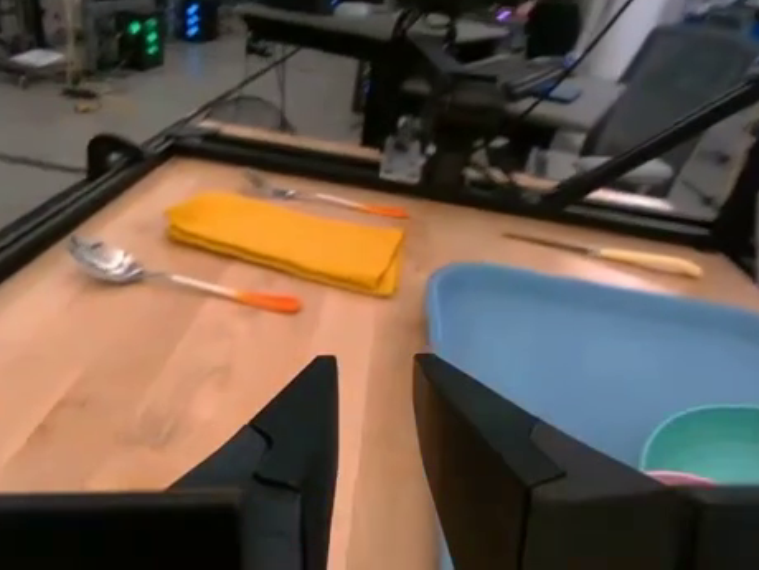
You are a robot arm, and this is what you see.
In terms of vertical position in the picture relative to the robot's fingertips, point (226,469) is further down.
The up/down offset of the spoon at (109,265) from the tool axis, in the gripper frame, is 9 centimetres down.
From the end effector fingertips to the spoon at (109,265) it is 38 centimetres.
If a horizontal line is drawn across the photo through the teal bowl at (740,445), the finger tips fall above it.
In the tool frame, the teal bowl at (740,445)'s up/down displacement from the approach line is 17 centimetres down.
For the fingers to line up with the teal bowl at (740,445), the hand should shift 26 centimetres right.
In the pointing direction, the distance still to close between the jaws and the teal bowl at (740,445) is 19 centimetres.
